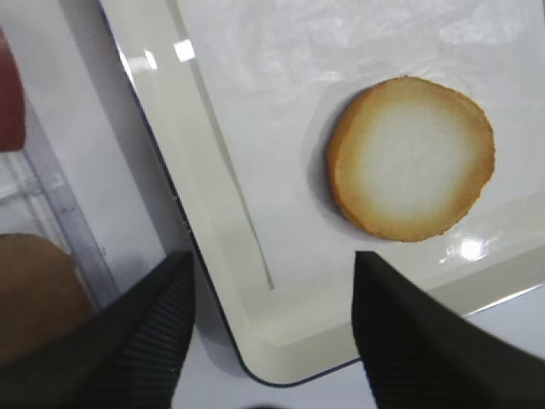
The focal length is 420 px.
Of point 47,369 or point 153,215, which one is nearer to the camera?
point 47,369

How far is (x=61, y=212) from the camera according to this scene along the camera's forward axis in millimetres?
227

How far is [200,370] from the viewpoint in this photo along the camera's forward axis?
26.3 centimetres

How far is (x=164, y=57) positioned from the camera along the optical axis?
0.21 m

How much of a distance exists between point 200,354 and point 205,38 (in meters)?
0.19

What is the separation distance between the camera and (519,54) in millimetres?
252

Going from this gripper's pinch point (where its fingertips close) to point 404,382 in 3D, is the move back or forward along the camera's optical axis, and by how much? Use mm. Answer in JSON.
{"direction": "back", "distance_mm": 39}

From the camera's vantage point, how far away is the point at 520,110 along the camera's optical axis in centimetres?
26.1

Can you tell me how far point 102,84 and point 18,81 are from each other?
0.06 meters

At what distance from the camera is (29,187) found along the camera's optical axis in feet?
0.72

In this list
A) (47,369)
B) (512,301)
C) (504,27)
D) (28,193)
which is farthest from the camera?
(512,301)

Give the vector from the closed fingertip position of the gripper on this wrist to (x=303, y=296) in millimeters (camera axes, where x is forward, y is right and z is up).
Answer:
(141, 18, -42)

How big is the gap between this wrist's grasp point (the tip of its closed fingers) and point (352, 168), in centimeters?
12.4

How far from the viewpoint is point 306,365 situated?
9.99 inches

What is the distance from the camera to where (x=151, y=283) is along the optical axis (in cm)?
9.5

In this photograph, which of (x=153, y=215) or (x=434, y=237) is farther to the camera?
(x=434, y=237)

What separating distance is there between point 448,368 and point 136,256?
205mm

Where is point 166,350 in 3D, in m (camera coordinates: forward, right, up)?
(0.094, -0.024, -0.037)

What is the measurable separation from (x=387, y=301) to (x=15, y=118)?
14.5 cm

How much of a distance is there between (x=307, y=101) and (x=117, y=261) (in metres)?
0.14

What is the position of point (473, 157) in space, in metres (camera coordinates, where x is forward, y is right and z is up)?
(0.243, 0.115, 0.016)

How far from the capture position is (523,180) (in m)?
0.27

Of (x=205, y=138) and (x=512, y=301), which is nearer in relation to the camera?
(x=205, y=138)

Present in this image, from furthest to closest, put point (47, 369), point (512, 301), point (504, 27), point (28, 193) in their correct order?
point (512, 301), point (504, 27), point (28, 193), point (47, 369)

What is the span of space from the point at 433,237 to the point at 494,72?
0.11 metres

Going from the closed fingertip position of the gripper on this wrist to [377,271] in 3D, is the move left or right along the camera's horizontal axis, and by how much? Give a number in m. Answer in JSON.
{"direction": "right", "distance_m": 0.024}

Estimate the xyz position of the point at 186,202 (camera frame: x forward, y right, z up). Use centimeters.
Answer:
(22.5, -4.7, -0.9)
